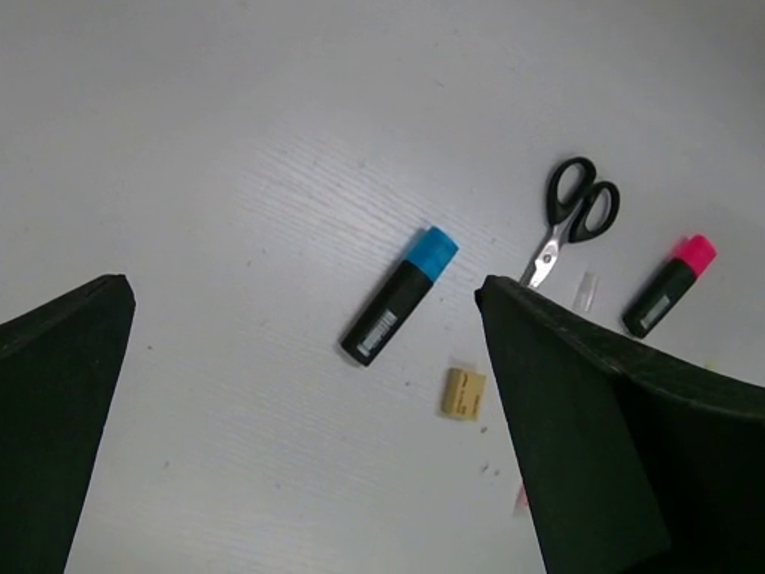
To bring the scissors @ (568, 229) to the middle of the view, should the image content be dragged left or right?
(A) left
(B) right

A

When shrinking the frame from the right edge only, which survives the crop longest, the scissors @ (568, 229) or the blue-capped marker @ (419, 271)?
(A) the blue-capped marker
(B) the scissors

A

In the unaltered camera image, is the blue-capped marker @ (419, 271) to the left or right of the gripper?
(A) left
(B) right

B

